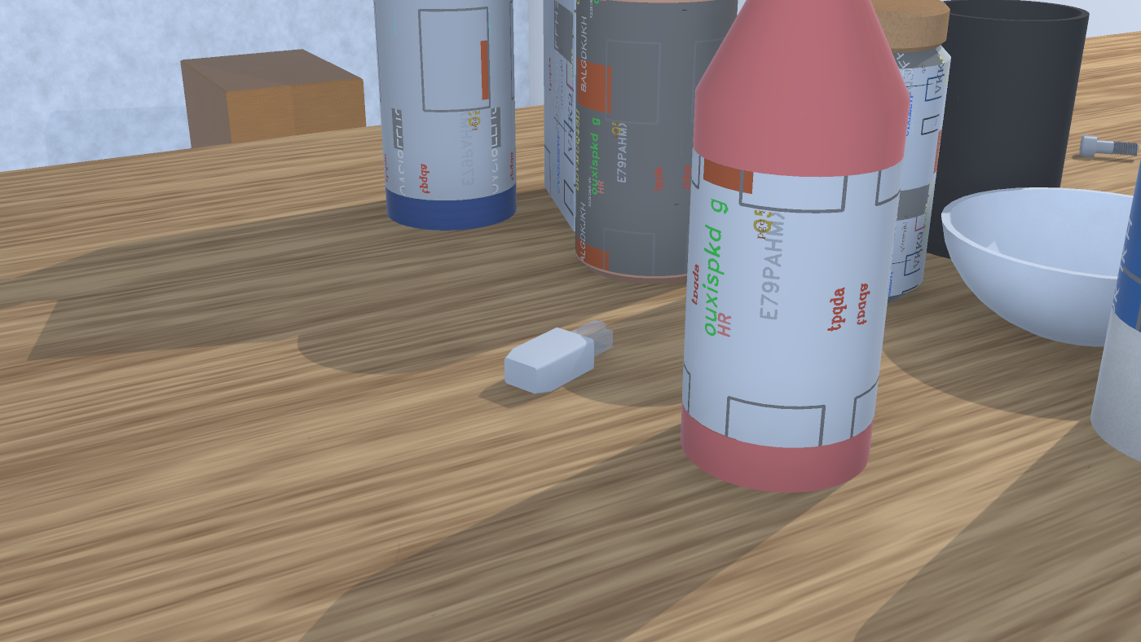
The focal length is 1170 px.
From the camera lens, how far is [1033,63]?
487 millimetres

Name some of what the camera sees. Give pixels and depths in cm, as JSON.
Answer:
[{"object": "plug", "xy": [556, 357], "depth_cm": 40.2}]

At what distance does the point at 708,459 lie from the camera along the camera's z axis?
1.153 feet

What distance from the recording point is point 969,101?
501 mm

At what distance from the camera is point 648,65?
1.507 feet

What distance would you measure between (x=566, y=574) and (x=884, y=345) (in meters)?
0.189

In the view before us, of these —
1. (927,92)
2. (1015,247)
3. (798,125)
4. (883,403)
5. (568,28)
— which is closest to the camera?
(798,125)

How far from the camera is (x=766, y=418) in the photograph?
33.5 centimetres

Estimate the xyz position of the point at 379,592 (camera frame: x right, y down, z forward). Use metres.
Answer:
(-0.049, 0.069, 0.299)

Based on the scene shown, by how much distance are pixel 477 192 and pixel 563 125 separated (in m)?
0.053

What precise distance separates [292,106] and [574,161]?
226.1cm

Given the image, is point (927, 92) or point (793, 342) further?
point (927, 92)

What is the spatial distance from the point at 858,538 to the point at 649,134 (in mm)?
205

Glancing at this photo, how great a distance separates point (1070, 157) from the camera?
68.8 centimetres

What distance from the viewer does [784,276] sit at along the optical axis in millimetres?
318

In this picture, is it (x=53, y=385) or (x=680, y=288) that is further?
(x=680, y=288)

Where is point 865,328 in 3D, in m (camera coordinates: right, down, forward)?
(0.083, 0.002, 0.330)

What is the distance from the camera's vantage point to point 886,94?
1.006 feet
